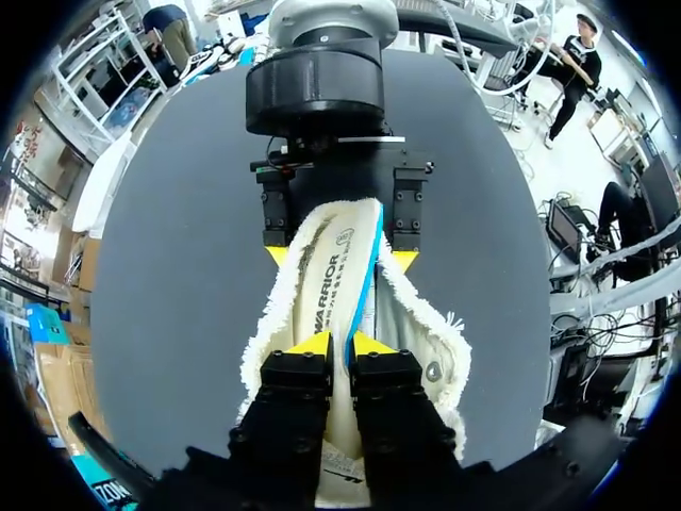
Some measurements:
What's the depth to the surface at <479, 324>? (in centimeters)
About 17.1 cm
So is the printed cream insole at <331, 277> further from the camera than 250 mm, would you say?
No
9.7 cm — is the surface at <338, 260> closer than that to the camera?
No
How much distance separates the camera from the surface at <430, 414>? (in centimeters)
About 5.2 cm
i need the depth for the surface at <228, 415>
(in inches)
About 6.0 in
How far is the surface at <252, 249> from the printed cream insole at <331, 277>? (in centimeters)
About 11.3 cm
